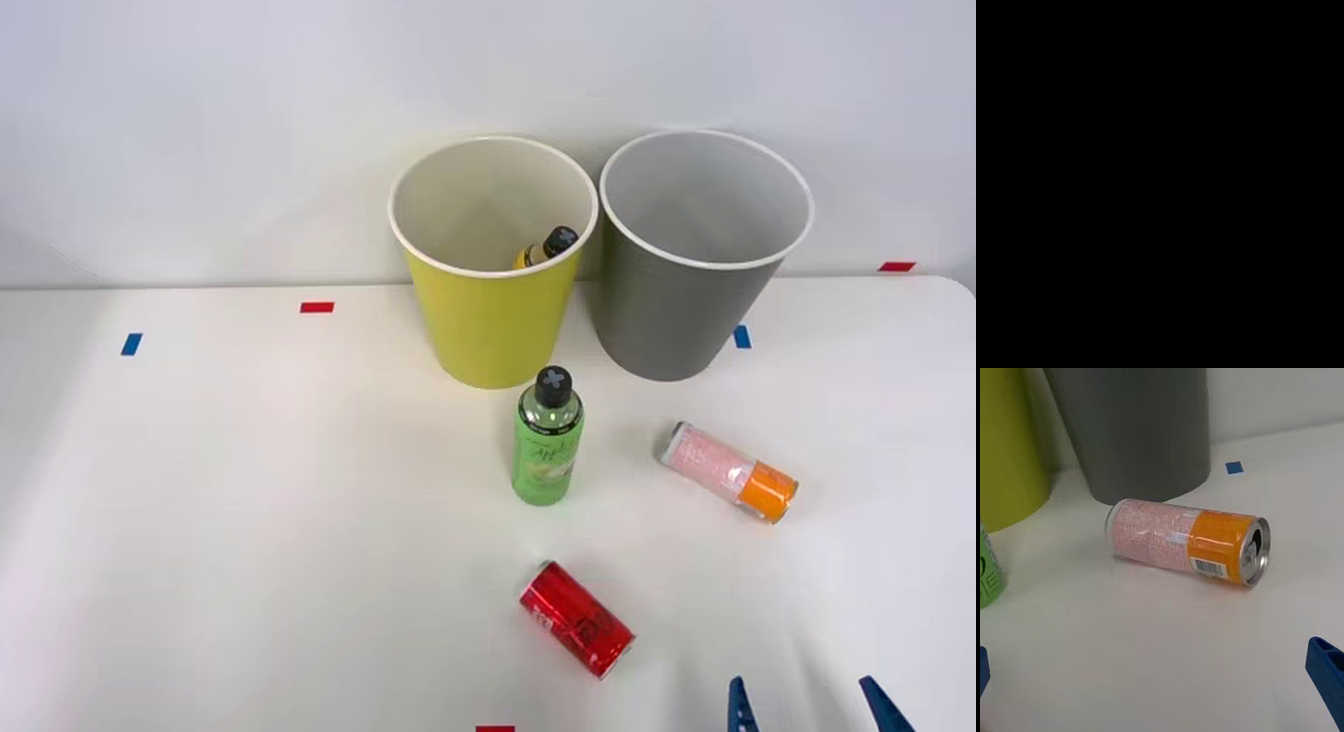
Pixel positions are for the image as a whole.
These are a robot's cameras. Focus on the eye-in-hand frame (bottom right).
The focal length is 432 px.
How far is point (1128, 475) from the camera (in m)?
0.477
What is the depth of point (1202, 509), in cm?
34.7
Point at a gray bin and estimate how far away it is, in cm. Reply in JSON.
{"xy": [1125, 386], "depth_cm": 42.0}
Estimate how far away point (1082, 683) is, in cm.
27.9
